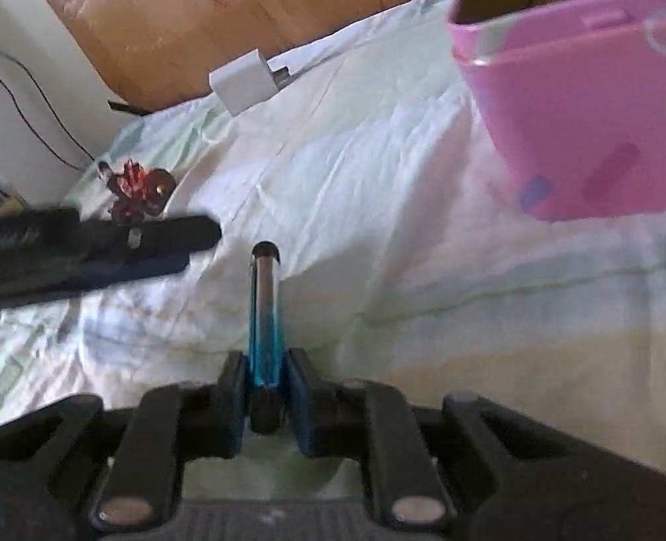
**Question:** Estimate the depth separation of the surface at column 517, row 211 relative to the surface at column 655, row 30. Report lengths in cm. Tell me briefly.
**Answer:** Just about 7.0 cm.

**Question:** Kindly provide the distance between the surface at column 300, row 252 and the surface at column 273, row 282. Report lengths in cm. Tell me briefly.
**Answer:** approx 5.0 cm

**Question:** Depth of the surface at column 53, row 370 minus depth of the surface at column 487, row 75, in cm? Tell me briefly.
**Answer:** Close to 14.3 cm.

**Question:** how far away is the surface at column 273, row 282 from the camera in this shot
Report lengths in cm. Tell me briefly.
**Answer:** Somewhere near 16.5 cm.

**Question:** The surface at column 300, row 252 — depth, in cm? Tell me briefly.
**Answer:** Looks like 21.3 cm.

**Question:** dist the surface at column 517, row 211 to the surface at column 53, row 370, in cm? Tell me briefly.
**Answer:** Around 26.6 cm.

